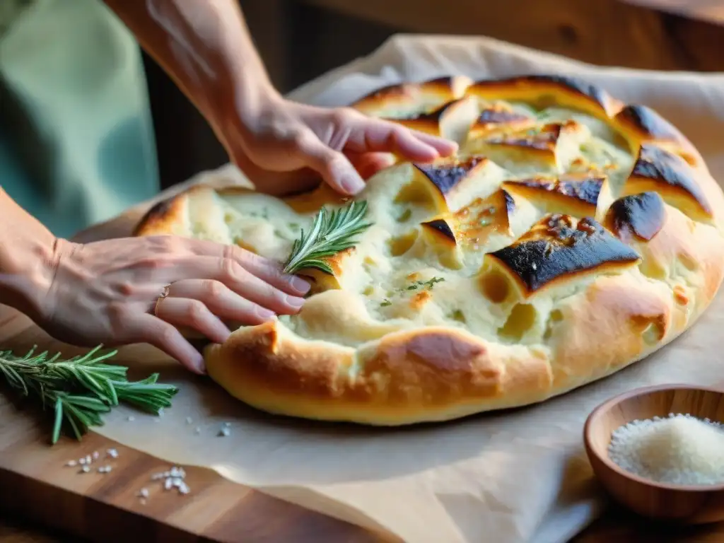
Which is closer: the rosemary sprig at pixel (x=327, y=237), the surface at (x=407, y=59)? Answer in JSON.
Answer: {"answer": "rosemary sprig at pixel (x=327, y=237)"}
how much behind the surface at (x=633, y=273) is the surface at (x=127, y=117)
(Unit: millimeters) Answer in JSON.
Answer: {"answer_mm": 417}
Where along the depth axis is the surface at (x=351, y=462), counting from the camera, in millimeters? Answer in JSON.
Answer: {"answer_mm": 833}
